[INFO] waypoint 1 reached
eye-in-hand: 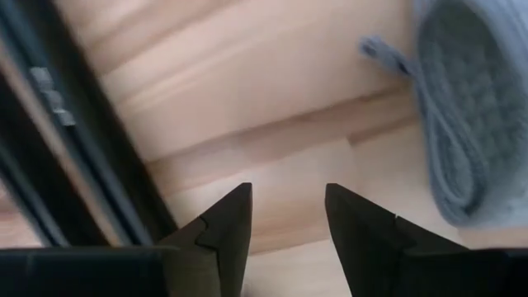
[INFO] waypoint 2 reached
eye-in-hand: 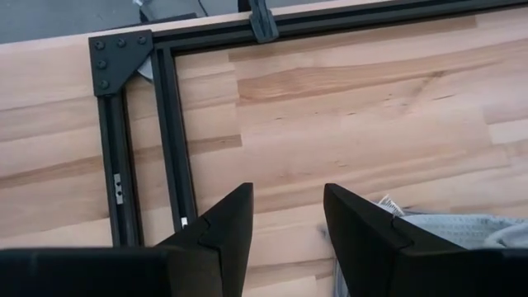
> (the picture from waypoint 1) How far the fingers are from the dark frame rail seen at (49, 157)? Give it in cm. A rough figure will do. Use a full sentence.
The gap from the gripper tips to the dark frame rail seen at (49, 157) is around 14 centimetres.
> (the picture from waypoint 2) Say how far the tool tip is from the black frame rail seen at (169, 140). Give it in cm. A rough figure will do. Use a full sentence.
Distance from the claw tips to the black frame rail seen at (169, 140) is estimated at 18 centimetres.
